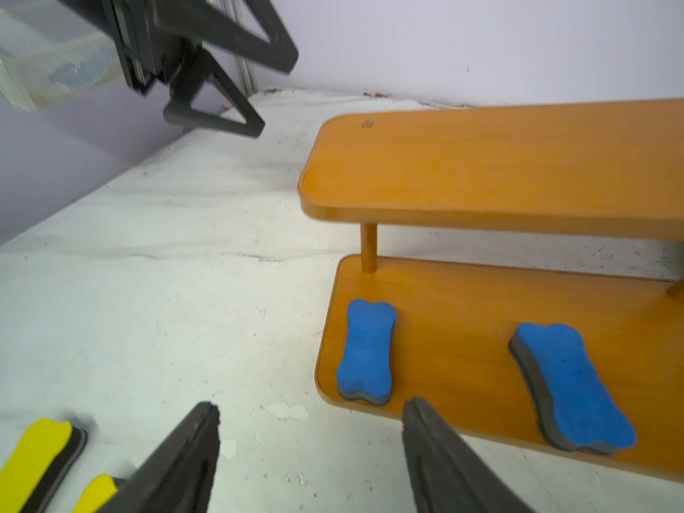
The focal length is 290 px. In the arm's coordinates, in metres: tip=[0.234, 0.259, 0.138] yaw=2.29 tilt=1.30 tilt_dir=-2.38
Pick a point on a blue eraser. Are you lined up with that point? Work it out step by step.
Blue eraser: at (363, 372)
Spot straight below the gripper: (340, 496)
Error right in the picture ≈ 0.022 m
Error up in the picture ≈ 0.057 m
Picture right, in the arm's axes = (cos(yaw), sin(yaw)) = (cos(2.29), sin(2.29)) = (-0.659, 0.752)
Picture up, in the arm's axes = (-sin(yaw), cos(yaw)) = (-0.752, -0.659)
Move = error right * picture right + error up * picture up = 0.022 * (-0.659, 0.752) + 0.057 * (-0.752, -0.659) = (-0.057, -0.021) m
Target = tip + move = (0.234, 0.259) + (-0.057, -0.021) = (0.177, 0.238) m
Length of the move = sqrt((-0.057)^2 + (-0.021)^2) = 0.061 m
Lined up (within 0.02 m)? 0.061 >= 0.02, so no
